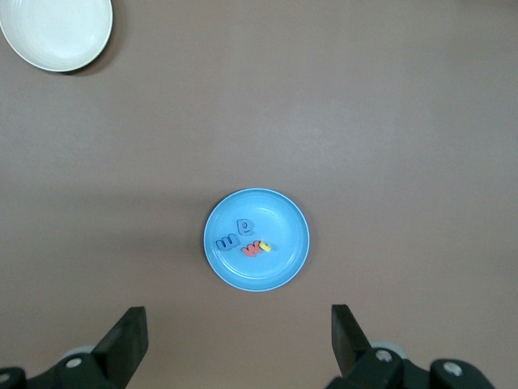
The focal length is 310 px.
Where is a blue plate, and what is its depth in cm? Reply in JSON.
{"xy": [256, 215], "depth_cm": 60.0}
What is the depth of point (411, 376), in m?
0.10
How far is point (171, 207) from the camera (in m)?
0.60
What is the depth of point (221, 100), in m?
0.58
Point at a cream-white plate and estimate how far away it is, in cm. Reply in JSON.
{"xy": [58, 36], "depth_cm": 56.3}
